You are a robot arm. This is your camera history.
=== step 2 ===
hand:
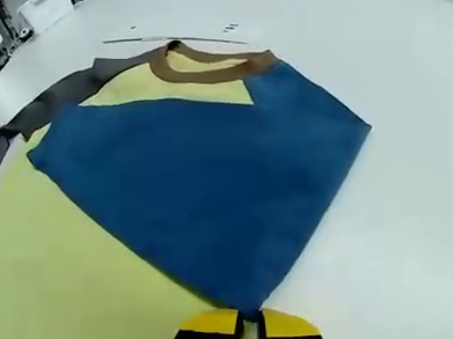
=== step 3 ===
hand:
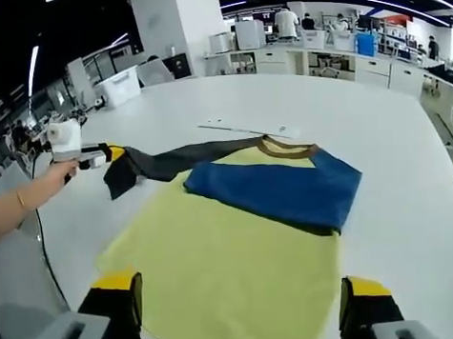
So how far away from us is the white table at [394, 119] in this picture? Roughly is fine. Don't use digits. Four hundred forty-three millimetres.
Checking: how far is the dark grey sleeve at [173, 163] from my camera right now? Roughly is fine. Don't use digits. Four hundred sixty-one millimetres.
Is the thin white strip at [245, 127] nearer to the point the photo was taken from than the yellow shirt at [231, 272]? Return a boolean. False
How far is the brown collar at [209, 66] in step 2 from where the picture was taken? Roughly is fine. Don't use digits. Two hundred twenty millimetres.
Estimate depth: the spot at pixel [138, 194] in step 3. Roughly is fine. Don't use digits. Four hundred eleven millimetres.
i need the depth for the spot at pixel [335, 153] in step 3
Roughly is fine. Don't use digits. Three hundred seventy-eight millimetres.
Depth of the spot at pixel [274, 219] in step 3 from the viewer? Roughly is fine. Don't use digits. Two hundred eighty-six millimetres.
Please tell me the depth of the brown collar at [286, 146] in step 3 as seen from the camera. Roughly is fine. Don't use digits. Four hundred twenty-four millimetres.
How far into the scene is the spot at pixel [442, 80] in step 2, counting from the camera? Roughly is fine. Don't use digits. One hundred eighty millimetres.
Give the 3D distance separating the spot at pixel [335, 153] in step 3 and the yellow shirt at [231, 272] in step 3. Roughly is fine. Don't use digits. Three hundred fourteen millimetres.
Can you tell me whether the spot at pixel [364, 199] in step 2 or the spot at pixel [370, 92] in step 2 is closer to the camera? The spot at pixel [364, 199] in step 2.
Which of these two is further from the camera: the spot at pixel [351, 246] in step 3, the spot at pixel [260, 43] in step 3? The spot at pixel [260, 43] in step 3.
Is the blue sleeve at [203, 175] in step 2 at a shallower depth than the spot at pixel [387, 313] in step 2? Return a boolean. False
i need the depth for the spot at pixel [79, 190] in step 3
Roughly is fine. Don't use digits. Four hundred ninety millimetres.
